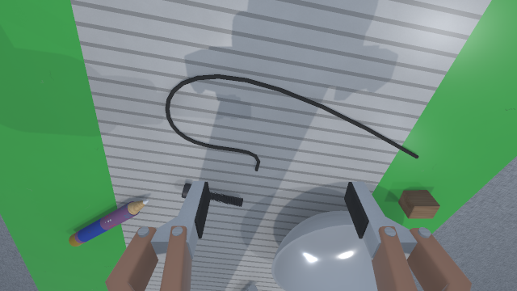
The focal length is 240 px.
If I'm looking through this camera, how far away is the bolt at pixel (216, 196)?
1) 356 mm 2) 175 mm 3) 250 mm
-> 3
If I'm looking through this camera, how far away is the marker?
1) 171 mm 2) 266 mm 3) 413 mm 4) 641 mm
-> 2
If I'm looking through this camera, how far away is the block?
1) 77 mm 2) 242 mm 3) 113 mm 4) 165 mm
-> 2
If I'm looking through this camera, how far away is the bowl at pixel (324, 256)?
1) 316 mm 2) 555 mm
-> 1
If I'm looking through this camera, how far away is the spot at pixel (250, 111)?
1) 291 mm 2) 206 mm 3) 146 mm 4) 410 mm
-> 2
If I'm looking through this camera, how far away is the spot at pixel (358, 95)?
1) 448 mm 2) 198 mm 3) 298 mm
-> 2
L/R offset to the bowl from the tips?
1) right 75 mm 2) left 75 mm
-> 1
